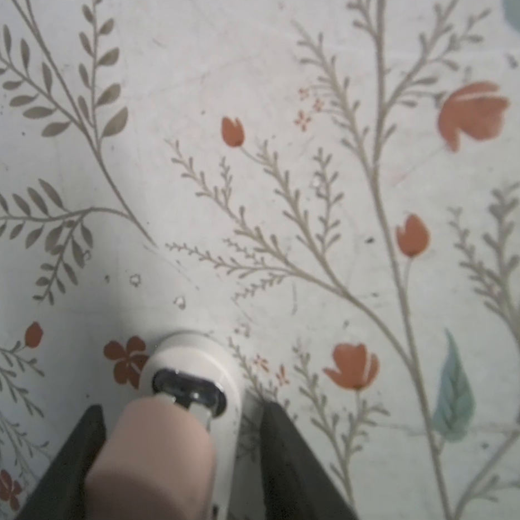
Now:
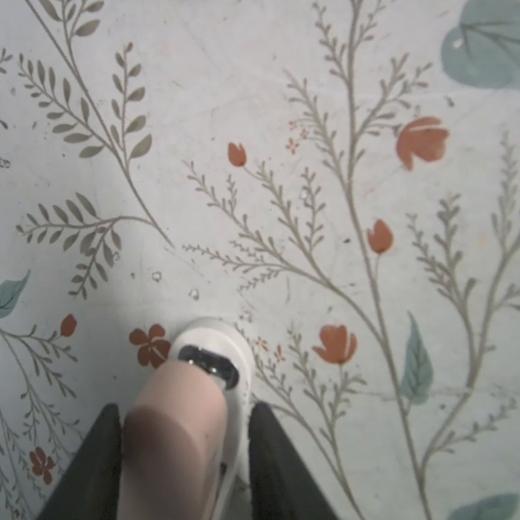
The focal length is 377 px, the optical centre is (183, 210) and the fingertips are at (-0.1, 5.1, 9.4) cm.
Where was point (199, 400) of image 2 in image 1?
[178, 449]
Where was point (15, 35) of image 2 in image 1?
out of view
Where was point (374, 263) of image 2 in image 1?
[403, 268]
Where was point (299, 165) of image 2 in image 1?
[311, 145]
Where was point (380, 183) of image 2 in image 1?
[414, 168]
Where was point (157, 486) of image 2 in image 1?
out of view
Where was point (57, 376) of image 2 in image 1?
[22, 392]
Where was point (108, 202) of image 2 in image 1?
[77, 190]
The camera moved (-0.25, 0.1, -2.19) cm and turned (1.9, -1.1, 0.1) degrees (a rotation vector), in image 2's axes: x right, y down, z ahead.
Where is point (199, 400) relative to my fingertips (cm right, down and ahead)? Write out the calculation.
In image 1: (178, 449)
Lens distortion: small
Corrected for the turn = (178, 449) rotated by (-1.9, 1.1, -0.1) degrees = (186, 467)
Disparity in y = 467 - 400 = 67 px
Pixels from centre = 467 - 210 = 257 px
Depth = (focal length * move down - pixels from centre * move ahead) / disparity = (377 * 0.1 - 257 * (-2.19)) / 67 = (37.7 - (-562.83)) / 67 = 600.53 / 67 = 9.0 cm
Right of the camera ≈ 0.4 cm
Down from the camera ≈ 4.2 cm
From the fingertips = (right, down, depth) - fingertips = (0.4, 4.2, 9.0) - (-0.1, 5.1, 9.4) = (0.5, -0.9, -0.4) cm
Between the fingers? yes
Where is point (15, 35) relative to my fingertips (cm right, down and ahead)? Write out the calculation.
In image 1: out of view, so can't triangulate
Estimated depth ≈ 14.0 cm
Right of the camera ≈ -6.2 cm
Down from the camera ≈ -6.1 cm
From the fingertips = (right, down, depth) - fingertips = (-6.2, -6.1, 14.0) - (-0.1, 5.1, 9.4) = (-6.1, -11.2, 4.6) cm
Between the fingers? no
